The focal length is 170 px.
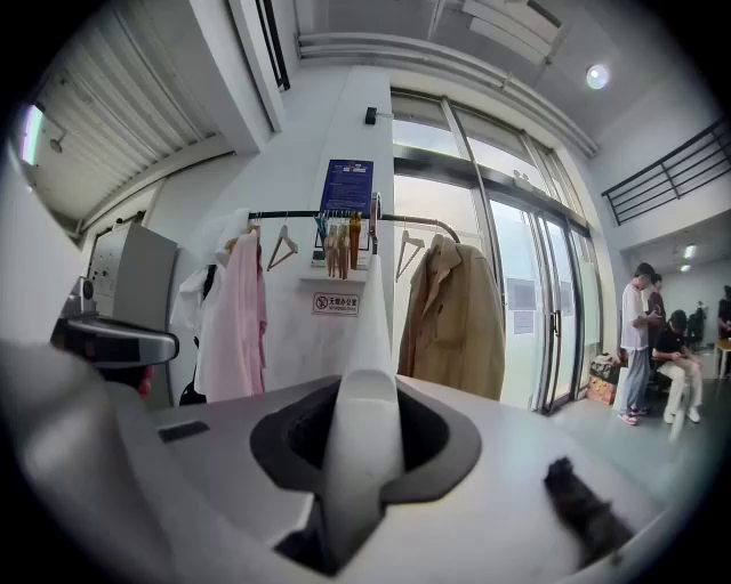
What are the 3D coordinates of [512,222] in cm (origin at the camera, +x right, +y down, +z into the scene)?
(162.2, -74.8, 151.0)

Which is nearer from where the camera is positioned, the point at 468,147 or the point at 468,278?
the point at 468,278

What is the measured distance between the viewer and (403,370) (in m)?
0.752

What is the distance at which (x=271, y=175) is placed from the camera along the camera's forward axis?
1010 millimetres

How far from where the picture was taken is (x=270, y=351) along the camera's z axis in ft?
2.792

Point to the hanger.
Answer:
[409, 241]

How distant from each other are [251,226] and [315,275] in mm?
399

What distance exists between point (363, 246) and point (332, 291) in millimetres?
295

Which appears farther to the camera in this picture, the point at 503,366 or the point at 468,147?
the point at 468,147

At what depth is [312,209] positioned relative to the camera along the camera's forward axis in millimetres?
954

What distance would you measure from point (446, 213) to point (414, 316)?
1.339 meters

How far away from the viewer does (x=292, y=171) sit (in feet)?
3.325

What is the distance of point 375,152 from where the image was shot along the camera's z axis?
1.069m

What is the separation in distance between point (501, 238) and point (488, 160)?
4.094 ft

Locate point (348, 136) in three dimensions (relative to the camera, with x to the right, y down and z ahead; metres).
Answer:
(-0.138, -1.215, 1.090)

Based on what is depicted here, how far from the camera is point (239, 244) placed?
0.410 metres

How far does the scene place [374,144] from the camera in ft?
3.564

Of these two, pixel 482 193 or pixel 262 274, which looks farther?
pixel 482 193
